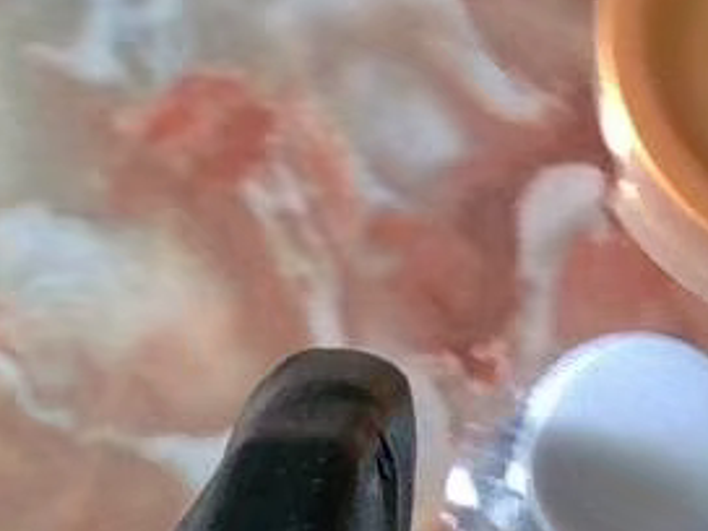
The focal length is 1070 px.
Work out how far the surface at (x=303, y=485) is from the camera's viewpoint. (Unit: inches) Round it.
About 3in from the camera.

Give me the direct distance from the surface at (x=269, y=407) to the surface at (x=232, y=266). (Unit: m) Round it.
0.20m or so.

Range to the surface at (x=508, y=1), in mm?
It's 297mm away.

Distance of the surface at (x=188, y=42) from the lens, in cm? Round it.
31cm from the camera.

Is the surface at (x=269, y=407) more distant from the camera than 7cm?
yes

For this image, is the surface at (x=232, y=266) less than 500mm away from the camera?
yes

